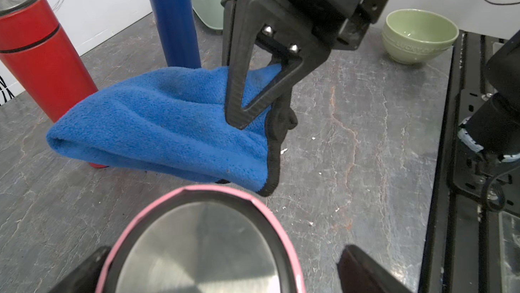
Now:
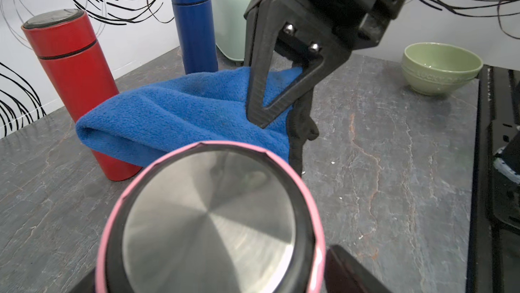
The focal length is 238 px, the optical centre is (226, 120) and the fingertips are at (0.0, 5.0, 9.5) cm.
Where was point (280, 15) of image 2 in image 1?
[259, 17]
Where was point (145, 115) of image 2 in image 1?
[120, 126]
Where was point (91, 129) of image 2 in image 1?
[62, 140]
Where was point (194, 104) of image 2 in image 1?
[171, 109]
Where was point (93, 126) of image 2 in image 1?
[64, 138]
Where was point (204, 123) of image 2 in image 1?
[182, 129]
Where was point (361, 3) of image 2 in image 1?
[341, 9]
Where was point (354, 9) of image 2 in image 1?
[334, 14]
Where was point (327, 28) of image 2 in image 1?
[306, 29]
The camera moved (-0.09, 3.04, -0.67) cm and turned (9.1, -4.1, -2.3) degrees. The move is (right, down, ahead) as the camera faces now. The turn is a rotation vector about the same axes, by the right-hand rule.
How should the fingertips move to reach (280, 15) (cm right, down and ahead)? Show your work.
Match in image 1: (259, 17)
Lens distortion: small
Corrected for the turn = (259, 17) rotated by (-9.1, 4.1, 2.3) degrees = (278, 60)
Parallax in y = 60 - 15 = 45 px
Pixels from centre = 60 - 120 = -60 px
Depth = (focal length * move down - pixels from centre * move ahead) / parallax = (238 * 3.04 - (-60) * (-0.67)) / 45 = (723.52 - 40.2) / 45 = 683.32 / 45 = 15.2 cm
Right of the camera ~ 3.5 cm
Down from the camera ~ -6.3 cm
From the fingertips = (right, down, depth) - fingertips = (3.5, -6.3, 15.2) - (0.0, 5.0, 9.5) = (3.5, -11.3, 5.7) cm
Between the fingers? no
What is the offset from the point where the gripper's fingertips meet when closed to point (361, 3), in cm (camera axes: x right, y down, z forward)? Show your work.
Match in image 1: (341, 9)
Lens distortion: small
Corrected for the turn = (341, 9) rotated by (-9.1, 4.1, 2.3) degrees = (359, 54)
Parallax in y = 54 - 3 = 51 px
Pixels from centre = 54 - 120 = -66 px
Depth = (focal length * move down - pixels from centre * move ahead) / parallax = (238 * 3.04 - (-66) * (-0.67)) / 51 = (723.52 - 44.22) / 51 = 679.3 / 51 = 13.3 cm
Right of the camera ~ 7.5 cm
Down from the camera ~ -6.1 cm
From the fingertips = (right, down, depth) - fingertips = (7.5, -6.1, 13.3) - (0.0, 5.0, 9.5) = (7.5, -11.1, 3.8) cm
Between the fingers? no
